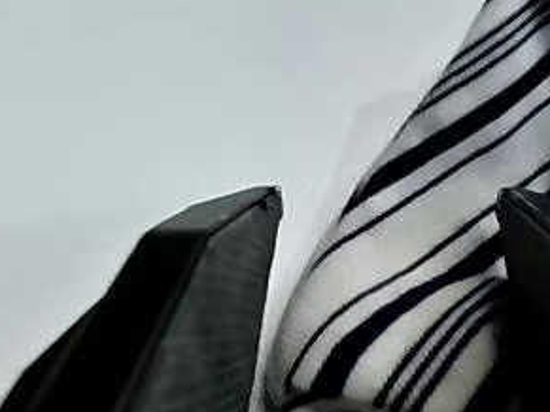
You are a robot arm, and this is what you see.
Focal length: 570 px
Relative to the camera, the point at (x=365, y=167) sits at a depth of 0.115 meters.
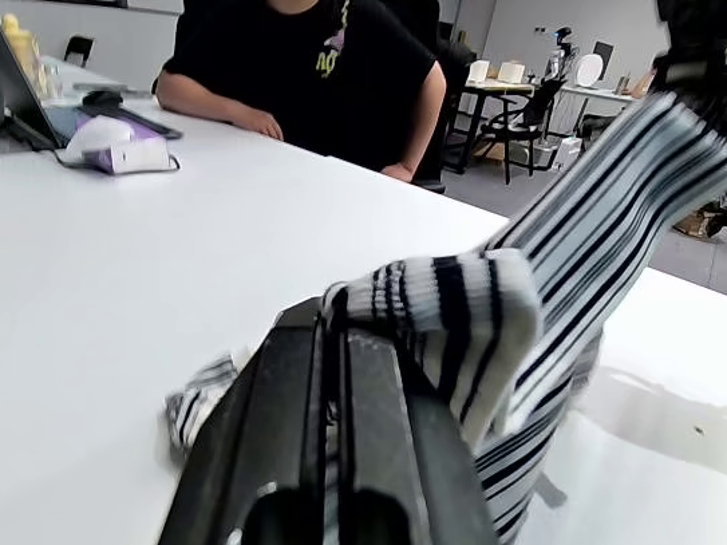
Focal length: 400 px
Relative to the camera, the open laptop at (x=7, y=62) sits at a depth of 0.673 meters.
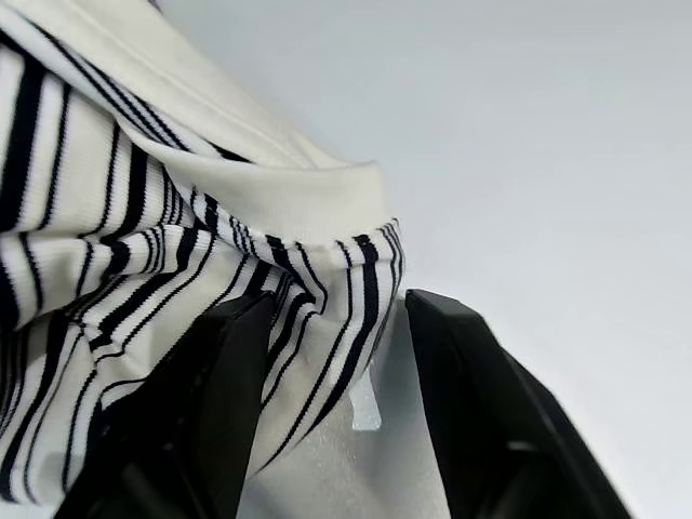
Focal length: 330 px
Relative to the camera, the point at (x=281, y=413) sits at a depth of 0.096 meters.
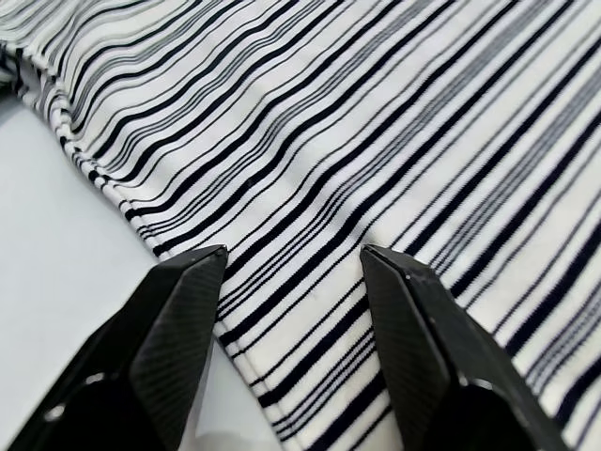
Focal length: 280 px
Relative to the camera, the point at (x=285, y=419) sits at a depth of 0.087 meters.
